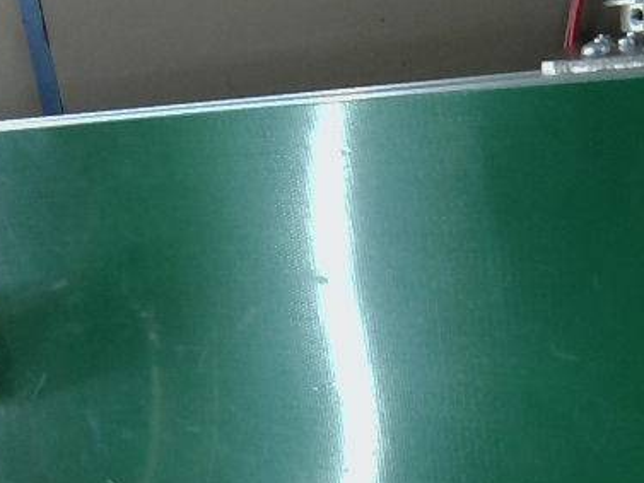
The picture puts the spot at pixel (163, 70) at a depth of 0.30 m.
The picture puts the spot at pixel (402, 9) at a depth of 0.25 m.
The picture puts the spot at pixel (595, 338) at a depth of 0.19 m.
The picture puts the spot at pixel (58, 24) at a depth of 0.31 m.
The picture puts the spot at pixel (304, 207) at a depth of 0.21 m.
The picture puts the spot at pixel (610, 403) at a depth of 0.19 m.
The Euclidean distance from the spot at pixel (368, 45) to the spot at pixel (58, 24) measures 0.13 m.
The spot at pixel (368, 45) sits 0.26 m from the camera.
